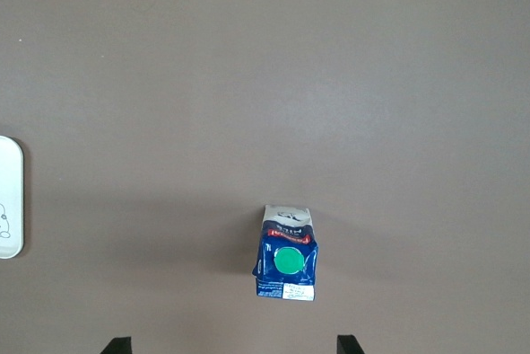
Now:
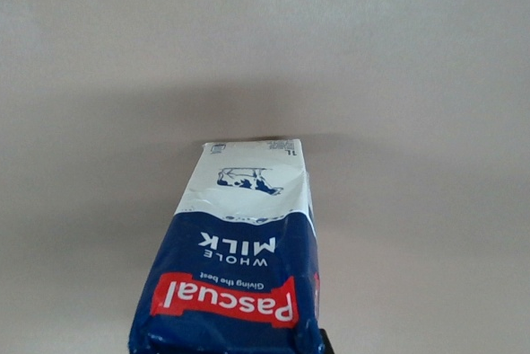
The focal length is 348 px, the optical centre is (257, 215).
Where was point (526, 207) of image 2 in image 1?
[421, 264]
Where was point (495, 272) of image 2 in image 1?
[409, 303]
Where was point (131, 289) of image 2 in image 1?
[194, 297]
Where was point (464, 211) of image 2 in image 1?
[389, 264]
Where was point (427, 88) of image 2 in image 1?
[368, 199]
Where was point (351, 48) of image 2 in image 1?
[334, 177]
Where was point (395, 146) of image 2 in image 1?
[353, 225]
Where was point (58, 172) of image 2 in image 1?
[174, 219]
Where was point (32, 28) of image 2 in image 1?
[186, 150]
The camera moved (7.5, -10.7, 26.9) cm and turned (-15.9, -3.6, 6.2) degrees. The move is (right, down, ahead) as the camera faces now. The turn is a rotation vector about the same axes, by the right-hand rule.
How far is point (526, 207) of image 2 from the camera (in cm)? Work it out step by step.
Match in image 1: (421, 264)
Lens distortion: small
Corrected for the turn = (421, 264) rotated by (15.9, 3.6, -6.2) degrees = (449, 147)
Disparity in x = 449 − 526 = -77 px
Pixels from centre = 449 − 257 = 192 px
Depth = (focal length × move right − pixels from centre × move ahead) ÷ disparity = (348 × 7.5 − 192 × 26.9) ÷ (-77) = (2610 − 5164.8) ÷ (-77) = -2554.8 ÷ (-77) = 33.2 cm
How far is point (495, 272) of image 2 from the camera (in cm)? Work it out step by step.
Match in image 1: (409, 303)
Lens distortion: small
Corrected for the turn = (409, 303) rotated by (15.9, 3.6, -6.2) degrees = (435, 188)
Disparity in y = 188 − 272 = -84 px
Pixels from centre = 188 − 215 = -27 px
Depth = (focal length × move down − pixels from centre × move ahead) ÷ disparity = (348 × (-10.7) − (-27) × 26.9) ÷ (-84) = (-3723.6 − (-726.3)) ÷ (-84) = -2997.3 ÷ (-84) = 35.7 cm
